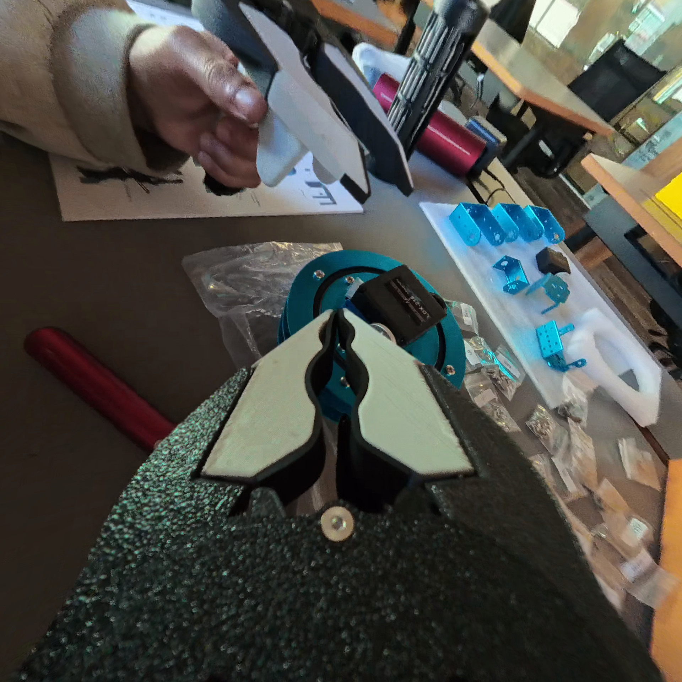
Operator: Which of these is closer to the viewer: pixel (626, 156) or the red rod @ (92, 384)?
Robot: The red rod @ (92, 384).
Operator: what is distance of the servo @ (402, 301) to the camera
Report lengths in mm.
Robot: 156 millimeters.
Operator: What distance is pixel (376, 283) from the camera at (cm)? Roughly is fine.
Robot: 16 centimeters.
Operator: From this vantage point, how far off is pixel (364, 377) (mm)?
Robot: 94 millimeters.
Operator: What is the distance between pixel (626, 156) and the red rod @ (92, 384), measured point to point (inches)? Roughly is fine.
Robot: 183 inches.
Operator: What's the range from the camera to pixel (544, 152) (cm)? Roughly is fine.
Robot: 189 centimeters.
